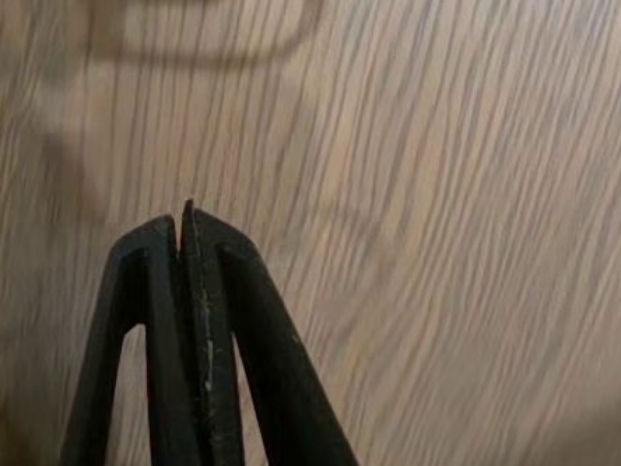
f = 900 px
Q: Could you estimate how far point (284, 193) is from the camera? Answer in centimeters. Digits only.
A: 41.6
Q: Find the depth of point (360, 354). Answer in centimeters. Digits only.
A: 46.2
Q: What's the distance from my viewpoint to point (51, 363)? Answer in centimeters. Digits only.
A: 45.1
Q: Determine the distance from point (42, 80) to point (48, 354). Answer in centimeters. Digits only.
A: 14.9
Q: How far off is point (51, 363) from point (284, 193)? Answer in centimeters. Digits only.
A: 15.3
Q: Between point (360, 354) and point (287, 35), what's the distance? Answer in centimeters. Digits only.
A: 16.7
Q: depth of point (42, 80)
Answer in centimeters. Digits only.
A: 37.8
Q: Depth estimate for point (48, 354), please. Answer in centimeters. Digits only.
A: 44.8
